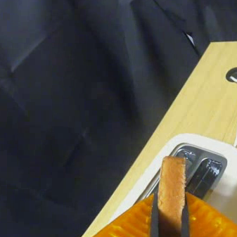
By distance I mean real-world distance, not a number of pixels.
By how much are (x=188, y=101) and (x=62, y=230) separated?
808mm

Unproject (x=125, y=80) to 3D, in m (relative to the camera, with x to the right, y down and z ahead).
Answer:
(0.027, -0.184, 0.973)

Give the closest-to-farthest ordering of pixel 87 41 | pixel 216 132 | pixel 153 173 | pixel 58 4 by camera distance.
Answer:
pixel 153 173 → pixel 216 132 → pixel 58 4 → pixel 87 41

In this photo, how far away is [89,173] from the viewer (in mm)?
924

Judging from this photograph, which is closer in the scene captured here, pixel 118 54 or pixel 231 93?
pixel 231 93

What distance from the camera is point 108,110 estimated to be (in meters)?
0.93

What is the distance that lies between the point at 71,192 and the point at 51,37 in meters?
0.67

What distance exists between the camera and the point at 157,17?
0.86 meters

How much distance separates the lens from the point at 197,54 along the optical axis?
3.151 feet

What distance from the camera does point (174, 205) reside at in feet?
0.42

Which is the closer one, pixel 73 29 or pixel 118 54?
pixel 73 29

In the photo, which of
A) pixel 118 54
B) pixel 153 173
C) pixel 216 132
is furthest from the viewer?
pixel 118 54

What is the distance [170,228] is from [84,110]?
0.77 m

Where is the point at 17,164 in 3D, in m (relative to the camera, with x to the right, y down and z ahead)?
(-0.365, 0.185, 0.751)

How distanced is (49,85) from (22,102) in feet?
0.38

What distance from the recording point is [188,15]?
0.82 metres

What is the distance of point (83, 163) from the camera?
2.963 feet

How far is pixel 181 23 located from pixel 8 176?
0.96 meters

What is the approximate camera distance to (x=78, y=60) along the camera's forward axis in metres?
0.81

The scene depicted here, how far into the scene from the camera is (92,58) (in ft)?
2.75

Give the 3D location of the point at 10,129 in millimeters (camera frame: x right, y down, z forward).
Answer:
(-366, 48, 720)

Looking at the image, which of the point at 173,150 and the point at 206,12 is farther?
the point at 206,12

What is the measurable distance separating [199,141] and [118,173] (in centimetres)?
77.1
